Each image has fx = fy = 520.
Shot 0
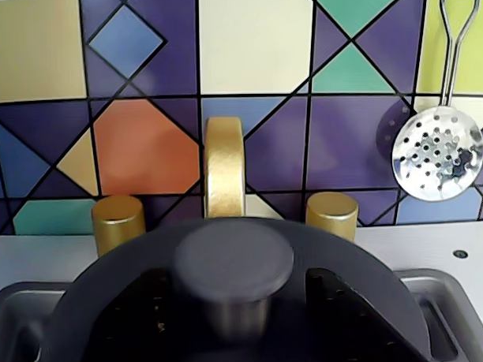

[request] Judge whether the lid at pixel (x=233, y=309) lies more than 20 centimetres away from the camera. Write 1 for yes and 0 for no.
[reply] 0
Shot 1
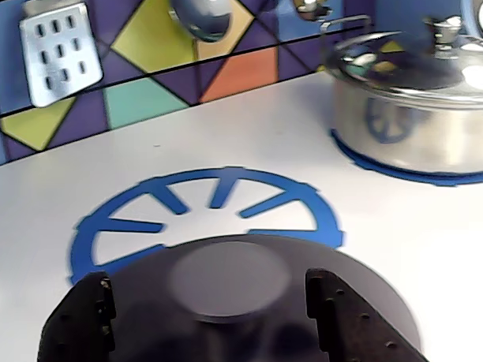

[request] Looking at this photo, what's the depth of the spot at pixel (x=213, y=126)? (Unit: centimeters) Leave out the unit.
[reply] 30.0
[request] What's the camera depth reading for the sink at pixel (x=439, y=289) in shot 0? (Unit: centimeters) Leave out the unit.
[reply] 25.4
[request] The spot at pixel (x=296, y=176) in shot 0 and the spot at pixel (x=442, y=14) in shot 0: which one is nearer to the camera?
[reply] spot at pixel (x=442, y=14) in shot 0
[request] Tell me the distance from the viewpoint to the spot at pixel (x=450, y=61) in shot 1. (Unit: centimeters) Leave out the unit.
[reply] 22.5
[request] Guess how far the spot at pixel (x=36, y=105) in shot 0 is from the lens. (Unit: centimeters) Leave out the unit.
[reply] 26.3
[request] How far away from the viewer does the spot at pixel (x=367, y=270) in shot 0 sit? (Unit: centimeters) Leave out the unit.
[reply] 14.0
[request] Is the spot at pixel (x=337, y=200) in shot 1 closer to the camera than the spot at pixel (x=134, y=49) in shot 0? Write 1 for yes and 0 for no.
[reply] 1
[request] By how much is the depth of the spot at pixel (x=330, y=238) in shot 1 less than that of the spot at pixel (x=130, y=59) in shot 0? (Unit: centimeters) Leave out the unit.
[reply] 6.4
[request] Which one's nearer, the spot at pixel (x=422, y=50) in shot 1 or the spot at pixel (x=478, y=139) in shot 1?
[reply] spot at pixel (x=478, y=139) in shot 1
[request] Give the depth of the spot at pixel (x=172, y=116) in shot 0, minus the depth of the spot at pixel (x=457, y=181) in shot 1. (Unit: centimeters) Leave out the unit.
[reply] 4.8
